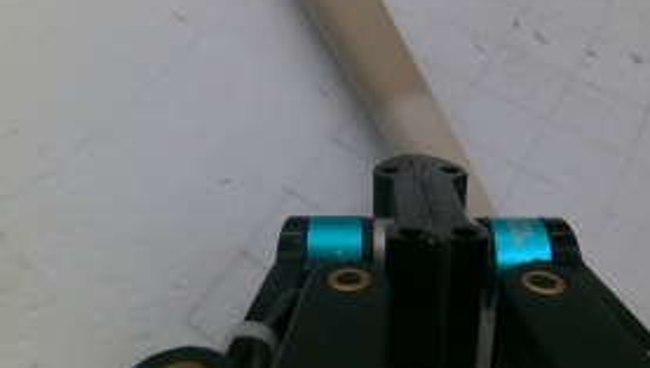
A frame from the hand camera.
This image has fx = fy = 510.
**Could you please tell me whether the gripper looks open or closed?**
It looks closed.

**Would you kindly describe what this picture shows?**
A black robot gripper with bright blue cylindrical parts is over a long beige strip lying on a pale, marked surface with faint grid lines.

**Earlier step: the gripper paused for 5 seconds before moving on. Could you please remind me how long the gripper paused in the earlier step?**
The gripper paused for 5 seconds.

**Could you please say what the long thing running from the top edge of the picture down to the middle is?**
A long, flat beige strip.

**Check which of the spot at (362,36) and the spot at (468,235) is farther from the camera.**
the spot at (362,36)

